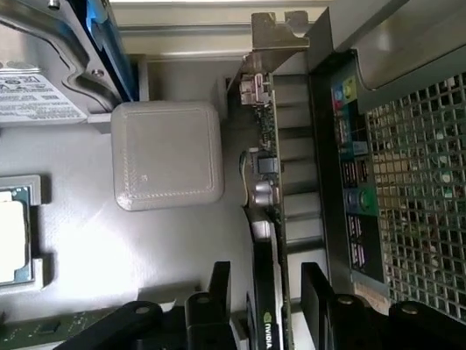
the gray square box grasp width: 2.8 centimetres.
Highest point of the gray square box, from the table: 14.0 centimetres.
